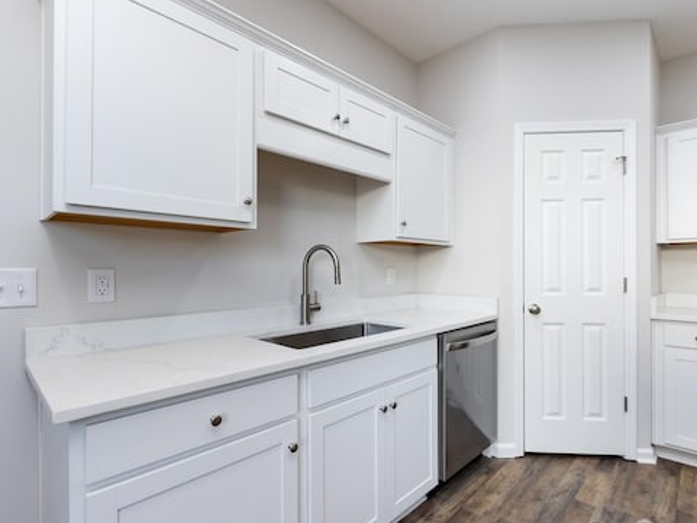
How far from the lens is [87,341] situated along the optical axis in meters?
1.51

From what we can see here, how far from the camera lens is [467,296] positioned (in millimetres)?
2687

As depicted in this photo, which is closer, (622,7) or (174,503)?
(174,503)

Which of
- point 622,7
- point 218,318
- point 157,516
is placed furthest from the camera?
point 622,7

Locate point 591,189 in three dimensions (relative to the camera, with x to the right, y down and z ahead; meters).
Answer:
(1.50, -0.44, 2.44)

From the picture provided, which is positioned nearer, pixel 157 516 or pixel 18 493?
pixel 157 516

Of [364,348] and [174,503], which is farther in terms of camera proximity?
[364,348]

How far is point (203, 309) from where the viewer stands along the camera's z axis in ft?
5.94

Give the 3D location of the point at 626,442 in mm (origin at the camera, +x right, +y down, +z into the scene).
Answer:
(1687, 1096, 2363)

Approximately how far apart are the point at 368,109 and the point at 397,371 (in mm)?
1286

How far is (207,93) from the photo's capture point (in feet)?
4.93

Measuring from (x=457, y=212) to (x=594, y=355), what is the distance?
124cm

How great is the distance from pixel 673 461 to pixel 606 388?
1.86 feet

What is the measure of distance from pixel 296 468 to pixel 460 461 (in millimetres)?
1174

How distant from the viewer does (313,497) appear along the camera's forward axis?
142 cm

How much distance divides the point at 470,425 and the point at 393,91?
2.20 m

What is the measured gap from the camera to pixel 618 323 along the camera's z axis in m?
2.38

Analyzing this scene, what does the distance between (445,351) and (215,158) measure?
4.49 feet

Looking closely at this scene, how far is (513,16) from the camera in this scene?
8.09ft

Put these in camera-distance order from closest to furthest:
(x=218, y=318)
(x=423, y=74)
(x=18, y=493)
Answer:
1. (x=18, y=493)
2. (x=218, y=318)
3. (x=423, y=74)

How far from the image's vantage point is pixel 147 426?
106cm

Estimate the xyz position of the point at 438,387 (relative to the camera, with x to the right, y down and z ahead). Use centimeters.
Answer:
(46, 63, 204)

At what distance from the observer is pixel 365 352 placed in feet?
5.37
